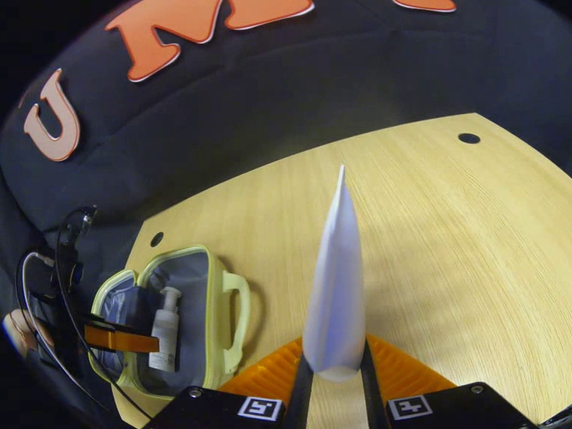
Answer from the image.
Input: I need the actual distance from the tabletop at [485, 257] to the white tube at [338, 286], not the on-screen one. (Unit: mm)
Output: 285
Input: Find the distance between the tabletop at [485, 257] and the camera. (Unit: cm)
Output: 24.2
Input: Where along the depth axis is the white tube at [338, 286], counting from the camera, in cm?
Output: 10.9
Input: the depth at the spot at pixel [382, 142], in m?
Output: 0.518
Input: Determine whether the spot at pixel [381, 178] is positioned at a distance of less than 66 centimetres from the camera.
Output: Yes
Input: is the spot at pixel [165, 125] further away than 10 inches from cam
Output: Yes
